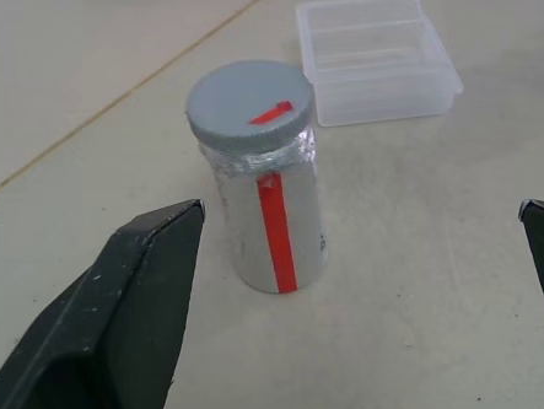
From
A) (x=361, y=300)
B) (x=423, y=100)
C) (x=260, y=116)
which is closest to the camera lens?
(x=260, y=116)

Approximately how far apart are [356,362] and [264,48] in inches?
10.87

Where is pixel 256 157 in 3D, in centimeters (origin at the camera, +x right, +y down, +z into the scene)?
(-0.6, -1.8, 18.7)

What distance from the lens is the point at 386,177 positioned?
294mm

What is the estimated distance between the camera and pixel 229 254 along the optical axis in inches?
10.77

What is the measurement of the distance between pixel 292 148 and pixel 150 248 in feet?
0.400

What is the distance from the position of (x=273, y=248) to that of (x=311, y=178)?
3.8cm

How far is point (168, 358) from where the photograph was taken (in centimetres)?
8.1

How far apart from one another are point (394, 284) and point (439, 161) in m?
0.094

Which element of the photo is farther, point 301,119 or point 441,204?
point 441,204

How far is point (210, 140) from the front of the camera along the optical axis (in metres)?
0.187

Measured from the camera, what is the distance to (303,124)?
0.188 meters

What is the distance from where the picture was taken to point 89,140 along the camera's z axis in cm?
35.4

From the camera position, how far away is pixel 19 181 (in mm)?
336

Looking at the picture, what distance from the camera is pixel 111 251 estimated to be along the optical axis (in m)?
0.074

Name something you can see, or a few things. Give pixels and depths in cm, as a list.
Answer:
- jar (265, 205): 20.7 cm

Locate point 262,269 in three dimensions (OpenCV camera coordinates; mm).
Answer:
(-4, 31, 237)

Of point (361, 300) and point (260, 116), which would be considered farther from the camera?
point (361, 300)
